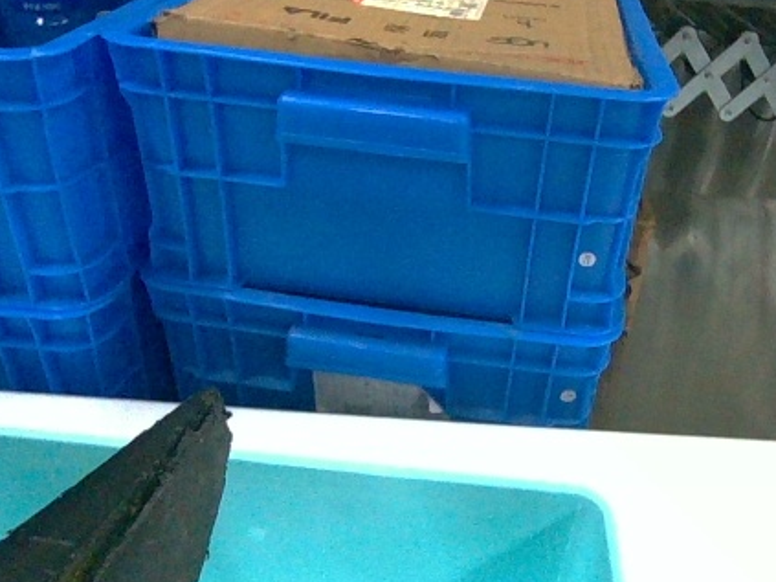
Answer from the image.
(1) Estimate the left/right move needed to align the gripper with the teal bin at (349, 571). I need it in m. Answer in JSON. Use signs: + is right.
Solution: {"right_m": -0.061}
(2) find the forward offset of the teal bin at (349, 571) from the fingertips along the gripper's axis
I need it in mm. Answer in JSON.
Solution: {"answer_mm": 125}
